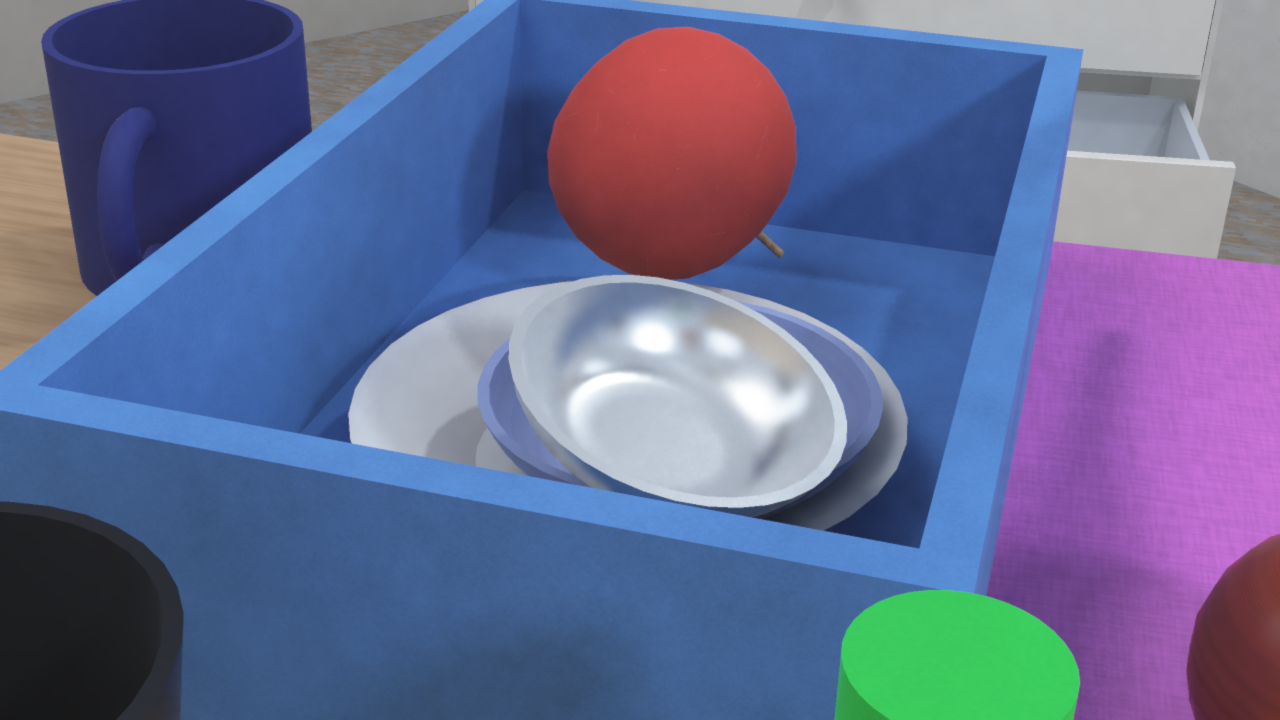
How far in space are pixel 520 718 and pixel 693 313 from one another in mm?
121

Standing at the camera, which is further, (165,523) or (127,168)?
(127,168)

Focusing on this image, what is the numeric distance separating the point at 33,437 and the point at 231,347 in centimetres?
8.7

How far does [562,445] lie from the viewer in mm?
343

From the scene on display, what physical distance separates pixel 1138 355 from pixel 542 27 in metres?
0.228

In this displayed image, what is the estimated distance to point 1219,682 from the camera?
0.318m

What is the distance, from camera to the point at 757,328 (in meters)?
0.399

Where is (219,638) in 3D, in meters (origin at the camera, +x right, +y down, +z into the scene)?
(-0.086, 0.057, 0.334)

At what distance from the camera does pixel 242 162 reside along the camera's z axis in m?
0.501

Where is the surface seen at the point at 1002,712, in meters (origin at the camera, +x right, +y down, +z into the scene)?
(0.044, 0.043, 0.200)

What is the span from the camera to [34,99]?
328.8 cm

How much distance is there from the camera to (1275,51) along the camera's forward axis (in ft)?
9.480

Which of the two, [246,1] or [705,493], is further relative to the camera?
[246,1]

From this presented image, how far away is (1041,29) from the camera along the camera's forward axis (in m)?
1.530

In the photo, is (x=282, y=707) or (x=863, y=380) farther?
(x=863, y=380)

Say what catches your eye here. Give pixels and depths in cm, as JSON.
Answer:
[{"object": "mug", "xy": [167, 116], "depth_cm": 48.5}]

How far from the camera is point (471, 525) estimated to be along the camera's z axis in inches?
11.84
